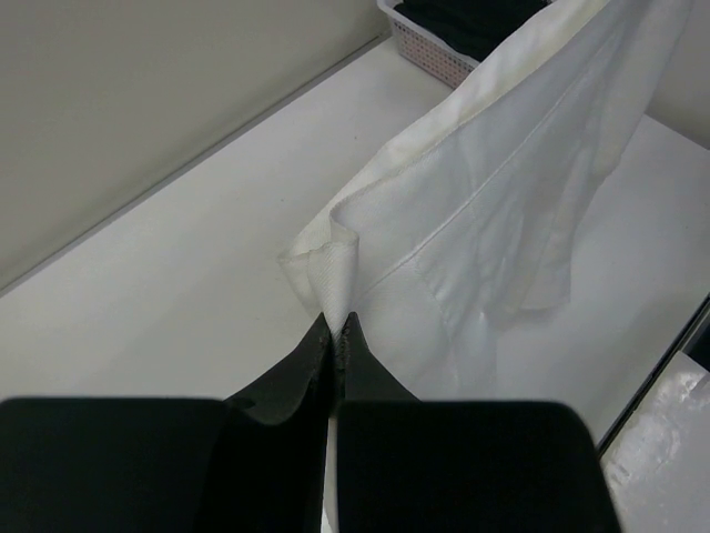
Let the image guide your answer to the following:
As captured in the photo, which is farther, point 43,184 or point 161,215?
point 161,215

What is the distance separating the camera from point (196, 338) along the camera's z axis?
1.926ft

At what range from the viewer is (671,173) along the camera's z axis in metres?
0.702

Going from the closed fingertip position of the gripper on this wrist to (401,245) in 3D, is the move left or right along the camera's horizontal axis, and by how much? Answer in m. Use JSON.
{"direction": "right", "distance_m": 0.024}

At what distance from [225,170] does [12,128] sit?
0.283m

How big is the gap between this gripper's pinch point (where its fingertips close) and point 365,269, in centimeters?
2.4

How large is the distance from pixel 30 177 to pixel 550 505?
2.295ft

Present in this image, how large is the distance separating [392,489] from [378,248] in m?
0.135

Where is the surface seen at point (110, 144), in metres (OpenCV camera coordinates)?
(-0.347, -0.178, 0.612)

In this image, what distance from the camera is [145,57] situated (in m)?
0.564

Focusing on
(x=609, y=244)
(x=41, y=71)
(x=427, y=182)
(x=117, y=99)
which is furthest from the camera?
(x=609, y=244)

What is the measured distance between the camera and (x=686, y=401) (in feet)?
1.763

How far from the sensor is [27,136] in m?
0.523

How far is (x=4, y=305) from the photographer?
0.612m

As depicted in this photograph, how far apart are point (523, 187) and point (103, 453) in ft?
0.720

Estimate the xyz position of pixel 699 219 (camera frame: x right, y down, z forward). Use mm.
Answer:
(529, -79, 662)

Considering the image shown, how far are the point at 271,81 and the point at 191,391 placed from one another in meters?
0.527

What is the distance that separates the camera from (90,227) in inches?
26.66

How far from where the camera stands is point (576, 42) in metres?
0.201

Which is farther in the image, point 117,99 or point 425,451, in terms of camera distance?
point 117,99

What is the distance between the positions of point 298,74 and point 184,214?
0.337 m

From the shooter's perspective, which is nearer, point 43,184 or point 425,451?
point 425,451

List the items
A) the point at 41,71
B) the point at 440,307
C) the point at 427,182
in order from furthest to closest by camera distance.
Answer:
the point at 41,71 > the point at 440,307 > the point at 427,182

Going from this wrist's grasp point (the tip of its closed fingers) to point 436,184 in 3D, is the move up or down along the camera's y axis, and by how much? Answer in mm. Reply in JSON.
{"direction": "up", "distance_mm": 50}

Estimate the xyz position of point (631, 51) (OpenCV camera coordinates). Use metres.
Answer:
(0.161, -0.127, 0.250)

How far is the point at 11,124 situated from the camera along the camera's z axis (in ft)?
1.650

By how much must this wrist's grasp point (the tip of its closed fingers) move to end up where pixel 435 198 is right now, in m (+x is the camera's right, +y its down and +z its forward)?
(0.037, -0.045, 0.021)
